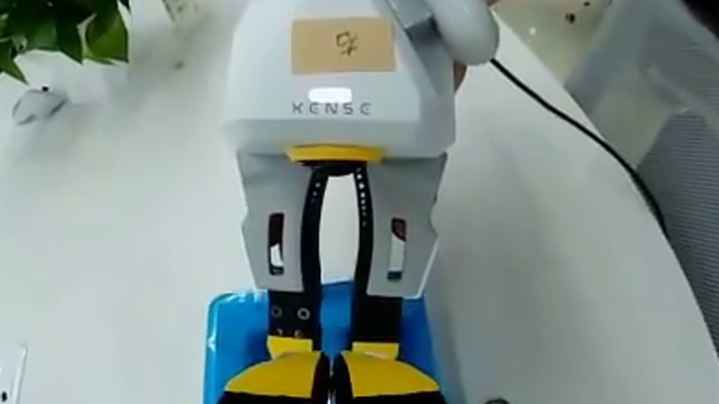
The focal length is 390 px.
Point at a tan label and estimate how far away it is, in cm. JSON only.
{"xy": [327, 45], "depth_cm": 9.3}
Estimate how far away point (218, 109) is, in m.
0.438
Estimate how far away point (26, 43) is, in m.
0.341
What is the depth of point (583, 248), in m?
0.253
